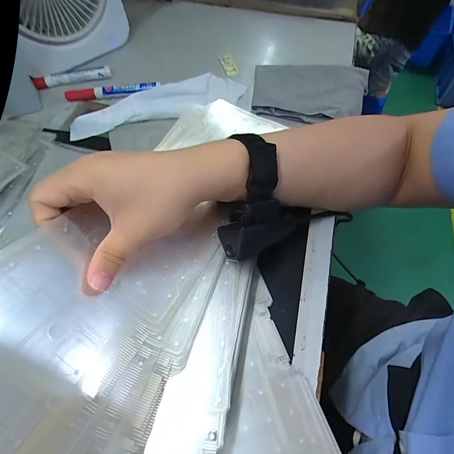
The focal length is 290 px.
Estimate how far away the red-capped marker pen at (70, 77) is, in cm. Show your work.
Edges: (32, 83), (111, 72)
True size across the view ~ 12.2 cm
Size in the image = sqrt((111 - 32)**2 + (83 - 72)**2) = 80 px
Depth = focal length * true size / size in the image = 290 * 12.2 / 80 = 44.2 cm
